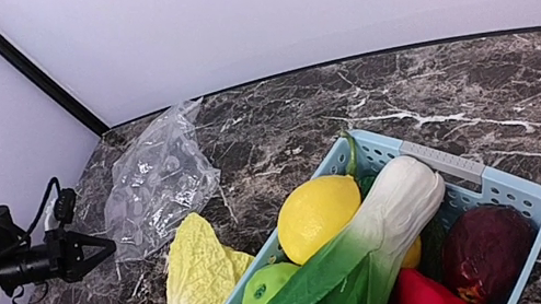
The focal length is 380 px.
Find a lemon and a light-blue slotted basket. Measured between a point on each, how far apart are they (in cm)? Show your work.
Lemon: at (320, 207), depth ≈ 29.5 cm
Light-blue slotted basket: at (501, 187), depth ≈ 26.2 cm
Offset across the image ≈ 14.2 cm
Depth offset = 29.5 − 26.2 = 3.3 cm
Total distance = √(offset across the image² + depth offset²) = √(14.2² + 3.3²) = 14.6 cm
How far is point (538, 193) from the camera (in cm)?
23.6
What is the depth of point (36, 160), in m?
0.791
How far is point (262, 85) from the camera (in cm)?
63.1
